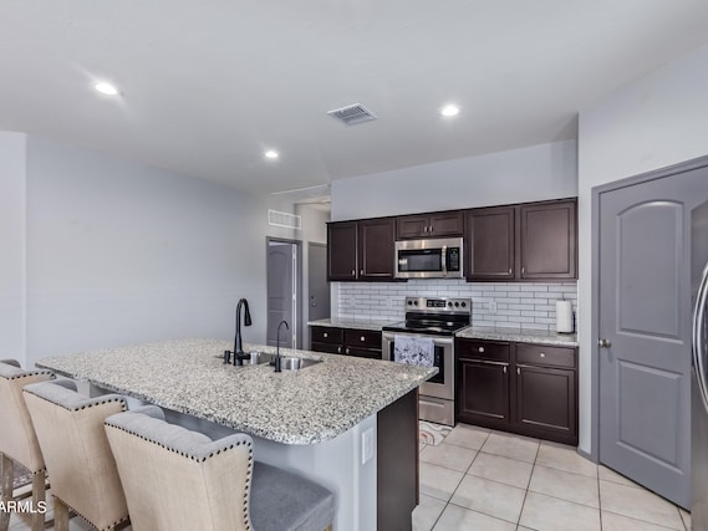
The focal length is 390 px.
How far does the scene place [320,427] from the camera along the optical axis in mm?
1291

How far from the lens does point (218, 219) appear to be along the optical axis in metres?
5.24

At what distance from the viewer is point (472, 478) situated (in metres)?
2.74

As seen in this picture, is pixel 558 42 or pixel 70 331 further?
pixel 70 331

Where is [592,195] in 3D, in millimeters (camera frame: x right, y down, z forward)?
(1819, -531, 2948)

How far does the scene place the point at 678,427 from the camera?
234 cm

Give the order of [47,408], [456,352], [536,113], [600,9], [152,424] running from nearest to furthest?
1. [152,424]
2. [47,408]
3. [600,9]
4. [536,113]
5. [456,352]

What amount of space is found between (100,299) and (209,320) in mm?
1354

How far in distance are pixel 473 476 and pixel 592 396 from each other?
3.63 ft

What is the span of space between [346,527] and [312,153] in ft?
10.9

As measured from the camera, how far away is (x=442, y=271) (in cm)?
398

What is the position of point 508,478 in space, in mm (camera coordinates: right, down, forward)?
(1090, 1502, 2739)

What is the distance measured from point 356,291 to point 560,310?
7.84ft

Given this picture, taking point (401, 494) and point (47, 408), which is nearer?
point (47, 408)

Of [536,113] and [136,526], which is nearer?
[136,526]

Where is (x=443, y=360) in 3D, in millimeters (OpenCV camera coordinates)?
(851, 897, 3687)

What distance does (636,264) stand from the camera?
2.60 m

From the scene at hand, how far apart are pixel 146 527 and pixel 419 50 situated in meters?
2.50

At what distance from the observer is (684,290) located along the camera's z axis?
2326 mm

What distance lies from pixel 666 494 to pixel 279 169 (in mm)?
4404

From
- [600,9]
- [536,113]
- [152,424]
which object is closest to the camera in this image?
[152,424]

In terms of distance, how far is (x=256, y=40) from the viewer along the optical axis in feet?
6.90

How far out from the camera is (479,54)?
224cm
